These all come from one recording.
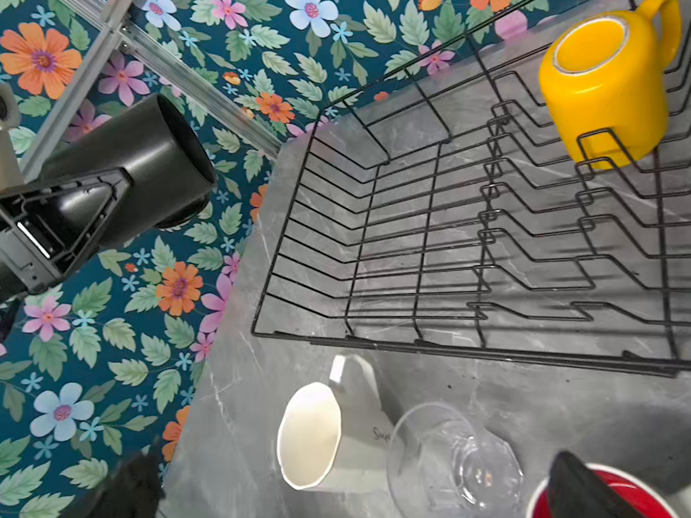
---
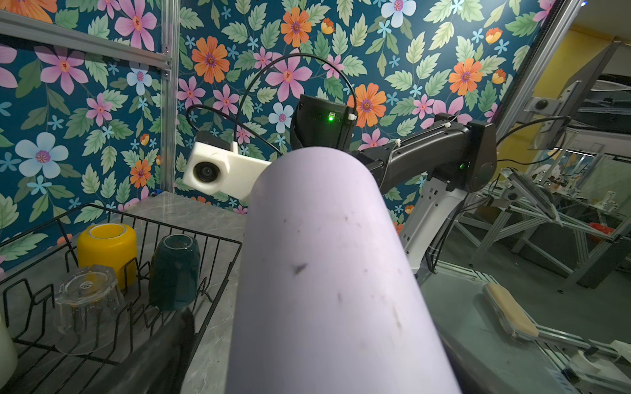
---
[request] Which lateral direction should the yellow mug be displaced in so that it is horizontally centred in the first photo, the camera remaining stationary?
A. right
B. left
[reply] B
